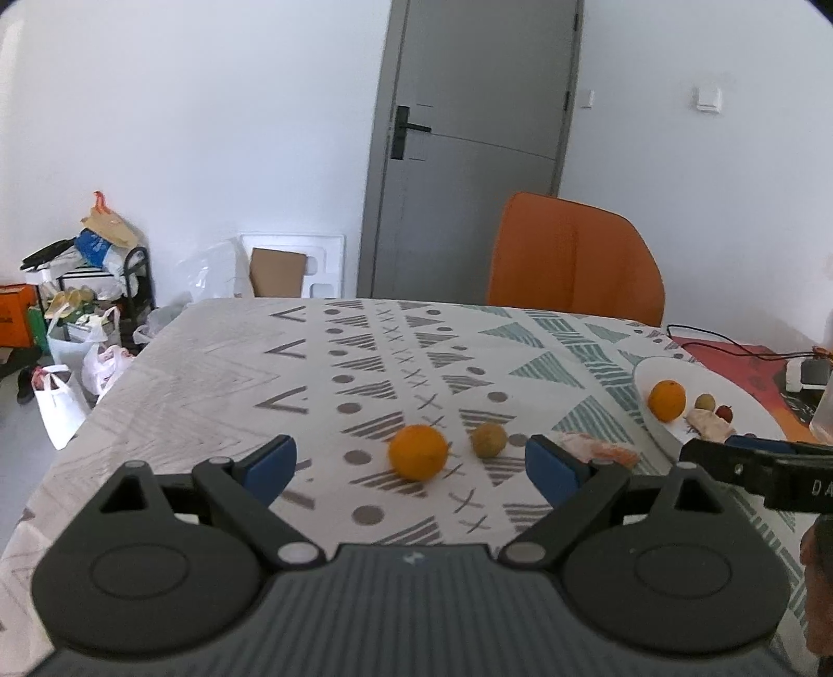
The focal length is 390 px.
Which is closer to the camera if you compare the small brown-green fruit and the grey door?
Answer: The small brown-green fruit.
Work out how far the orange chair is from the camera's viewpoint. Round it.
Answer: Around 81 centimeters.
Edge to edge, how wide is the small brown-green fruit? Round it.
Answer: Around 3 centimeters.
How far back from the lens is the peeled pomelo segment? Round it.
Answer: Around 26 centimeters.
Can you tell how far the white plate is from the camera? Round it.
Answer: Around 35 centimeters.
